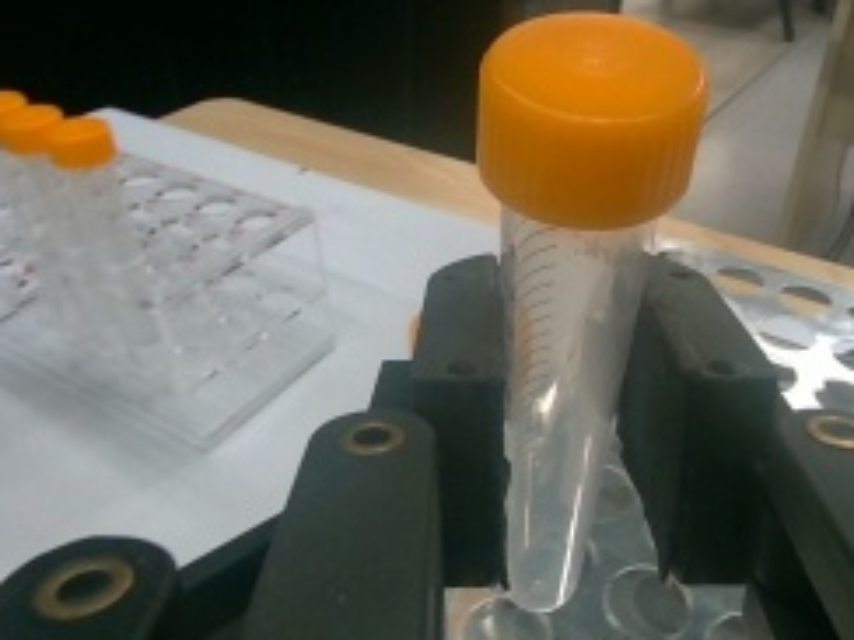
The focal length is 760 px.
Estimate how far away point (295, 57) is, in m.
1.293
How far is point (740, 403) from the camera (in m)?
0.076
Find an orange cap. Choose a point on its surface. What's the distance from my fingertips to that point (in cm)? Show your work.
Where the fingertips would meet: at (566, 372), depth ≈ 11.2 cm
Orange cap: at (593, 106), depth ≈ 5.9 cm
Forward = object depth - fingertip depth = 5.9 - 11.2 = -5.3 cm
Right of the fingertips ≈ -0.2 cm
Down from the fingertips ≈ -2.4 cm
Total distance = sqrt(forward^2 + right^2 + down^2) = sqrt((-5.3)^2 + (-0.2)^2 + (-2.4)^2) = 5.8 cm
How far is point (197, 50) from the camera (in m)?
1.155
